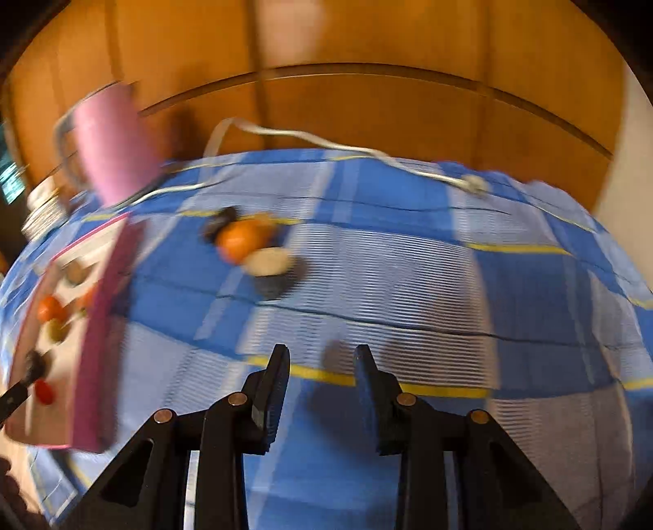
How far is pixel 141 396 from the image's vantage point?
133 mm

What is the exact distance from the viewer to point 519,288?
0.602 feet

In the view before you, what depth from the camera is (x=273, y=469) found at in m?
0.109

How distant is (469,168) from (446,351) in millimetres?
382

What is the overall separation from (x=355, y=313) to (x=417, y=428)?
0.122 metres

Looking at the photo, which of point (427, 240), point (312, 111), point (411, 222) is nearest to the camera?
point (427, 240)

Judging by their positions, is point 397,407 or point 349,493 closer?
point 397,407

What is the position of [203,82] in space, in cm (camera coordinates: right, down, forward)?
(-22.7, -38.8, 32.7)

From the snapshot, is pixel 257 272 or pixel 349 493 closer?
pixel 349 493

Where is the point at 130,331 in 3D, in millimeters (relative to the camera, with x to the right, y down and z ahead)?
(-166, 42, 171)

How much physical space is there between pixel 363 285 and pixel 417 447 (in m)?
0.151

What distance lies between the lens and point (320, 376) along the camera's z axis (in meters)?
0.149

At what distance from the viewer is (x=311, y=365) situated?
155 mm

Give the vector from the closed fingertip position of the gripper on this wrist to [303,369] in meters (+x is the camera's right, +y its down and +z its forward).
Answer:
(-0.013, 0.018, 0.024)

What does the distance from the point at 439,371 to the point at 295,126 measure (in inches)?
17.25

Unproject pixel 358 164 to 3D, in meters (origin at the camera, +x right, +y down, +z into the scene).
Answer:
(0.053, -0.169, 0.325)

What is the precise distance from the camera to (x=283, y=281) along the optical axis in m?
0.184

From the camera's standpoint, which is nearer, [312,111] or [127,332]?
[127,332]

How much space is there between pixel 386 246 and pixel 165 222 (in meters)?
0.273

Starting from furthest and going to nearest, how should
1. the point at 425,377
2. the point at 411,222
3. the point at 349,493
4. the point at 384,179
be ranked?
the point at 384,179, the point at 411,222, the point at 425,377, the point at 349,493

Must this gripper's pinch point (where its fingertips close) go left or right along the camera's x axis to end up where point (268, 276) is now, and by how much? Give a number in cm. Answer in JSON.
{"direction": "left", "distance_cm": 3.8}

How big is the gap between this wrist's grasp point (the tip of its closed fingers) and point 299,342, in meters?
0.041

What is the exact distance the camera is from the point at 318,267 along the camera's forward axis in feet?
0.704

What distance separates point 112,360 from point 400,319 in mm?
239

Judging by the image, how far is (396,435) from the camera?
0.210ft

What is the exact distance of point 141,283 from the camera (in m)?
0.207

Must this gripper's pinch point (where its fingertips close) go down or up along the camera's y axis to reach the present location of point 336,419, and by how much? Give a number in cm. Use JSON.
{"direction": "down", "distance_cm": 4.2}
